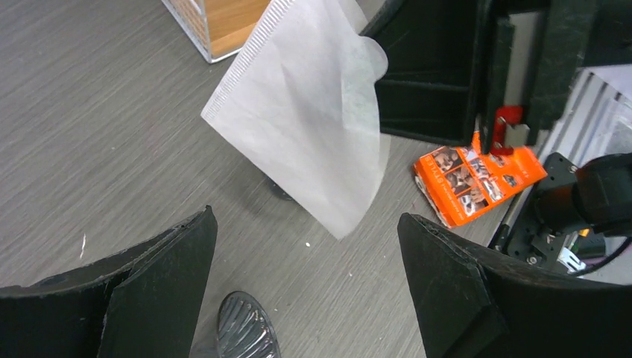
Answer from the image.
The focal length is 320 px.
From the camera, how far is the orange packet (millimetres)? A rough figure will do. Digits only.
428

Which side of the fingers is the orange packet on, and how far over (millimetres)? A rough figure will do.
207 right

